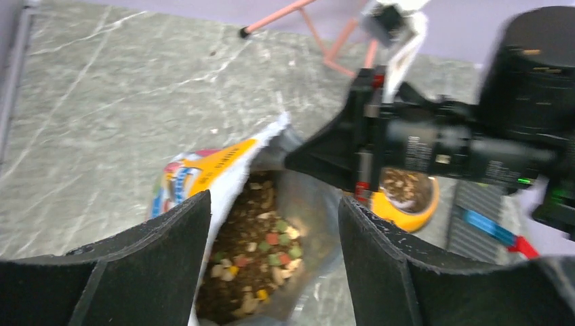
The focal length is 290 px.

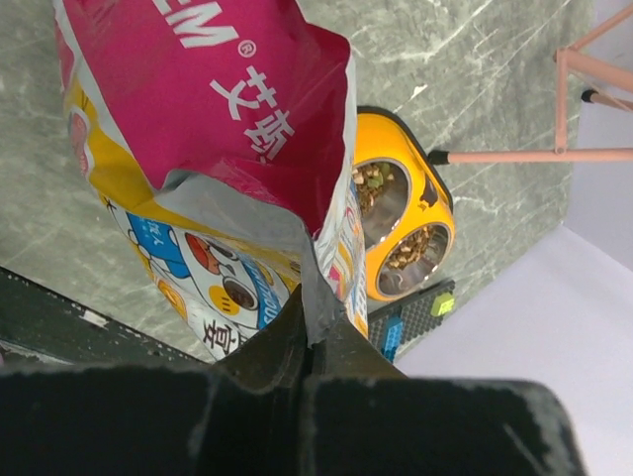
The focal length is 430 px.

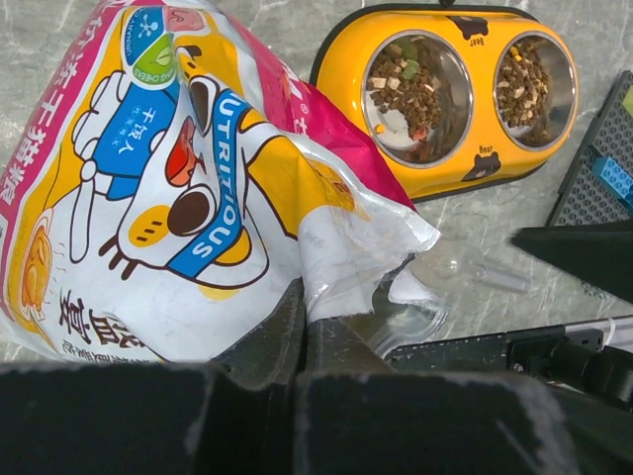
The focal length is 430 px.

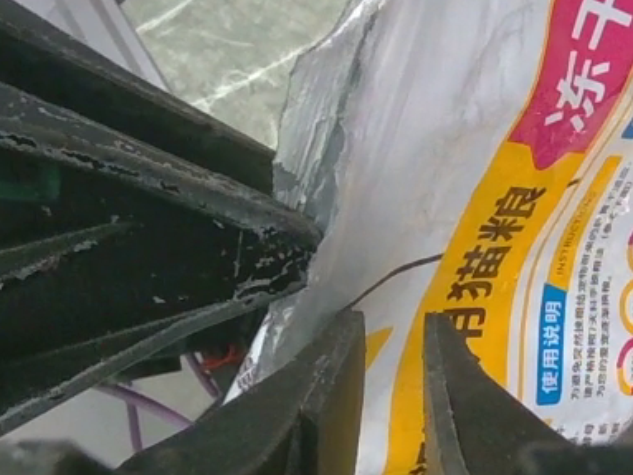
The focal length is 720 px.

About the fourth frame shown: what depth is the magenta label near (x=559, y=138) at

Roughly 15.5 cm

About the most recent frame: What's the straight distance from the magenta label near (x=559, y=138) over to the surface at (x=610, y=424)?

Roughly 10.1 cm

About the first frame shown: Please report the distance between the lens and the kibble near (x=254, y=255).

Roughly 37.5 cm

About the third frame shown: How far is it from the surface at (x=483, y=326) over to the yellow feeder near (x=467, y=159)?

Roughly 23.6 cm

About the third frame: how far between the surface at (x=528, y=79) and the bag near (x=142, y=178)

Roughly 51.2 cm

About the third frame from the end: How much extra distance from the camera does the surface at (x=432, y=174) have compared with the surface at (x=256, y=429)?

Roughly 53.9 cm

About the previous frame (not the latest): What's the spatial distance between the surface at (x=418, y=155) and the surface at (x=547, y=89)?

Roughly 22.2 cm

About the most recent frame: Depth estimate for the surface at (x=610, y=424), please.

Roughly 20.7 cm

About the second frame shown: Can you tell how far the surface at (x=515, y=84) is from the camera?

Roughly 56.4 cm

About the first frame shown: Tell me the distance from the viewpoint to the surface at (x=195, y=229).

Roughly 12.4 cm

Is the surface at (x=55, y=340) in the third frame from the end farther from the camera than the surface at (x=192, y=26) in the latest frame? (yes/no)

No

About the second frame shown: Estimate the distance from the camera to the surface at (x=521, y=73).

Roughly 55.5 cm

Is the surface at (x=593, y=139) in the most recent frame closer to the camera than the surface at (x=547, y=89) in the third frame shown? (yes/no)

Yes

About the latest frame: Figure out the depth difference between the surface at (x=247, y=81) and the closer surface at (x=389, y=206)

Roughly 37.4 cm

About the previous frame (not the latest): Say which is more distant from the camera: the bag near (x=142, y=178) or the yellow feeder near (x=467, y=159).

The yellow feeder

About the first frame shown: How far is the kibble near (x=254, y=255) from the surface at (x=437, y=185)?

Roughly 46.7 cm

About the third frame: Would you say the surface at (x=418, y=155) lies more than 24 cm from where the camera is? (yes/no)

Yes

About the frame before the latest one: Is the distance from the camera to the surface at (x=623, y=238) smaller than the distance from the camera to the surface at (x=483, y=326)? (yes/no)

Yes

